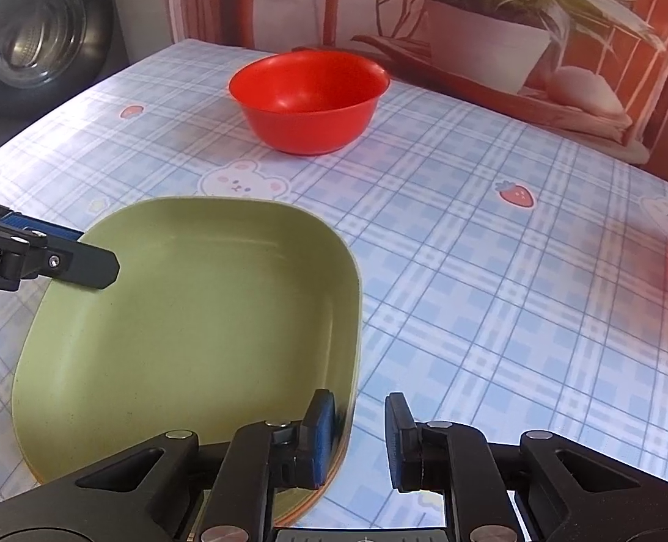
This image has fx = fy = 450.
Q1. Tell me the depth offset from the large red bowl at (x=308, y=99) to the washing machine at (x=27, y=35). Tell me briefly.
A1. by 62.0 centimetres

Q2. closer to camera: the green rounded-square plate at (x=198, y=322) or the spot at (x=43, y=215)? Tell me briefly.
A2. The green rounded-square plate at (x=198, y=322), by the look of it.

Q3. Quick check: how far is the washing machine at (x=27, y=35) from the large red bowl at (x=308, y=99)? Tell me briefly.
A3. Around 121.5 centimetres.

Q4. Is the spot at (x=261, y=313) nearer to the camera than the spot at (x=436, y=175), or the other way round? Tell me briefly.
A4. The spot at (x=261, y=313), by the look of it.

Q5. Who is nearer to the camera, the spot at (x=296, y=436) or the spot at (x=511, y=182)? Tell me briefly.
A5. The nearer one is the spot at (x=296, y=436).

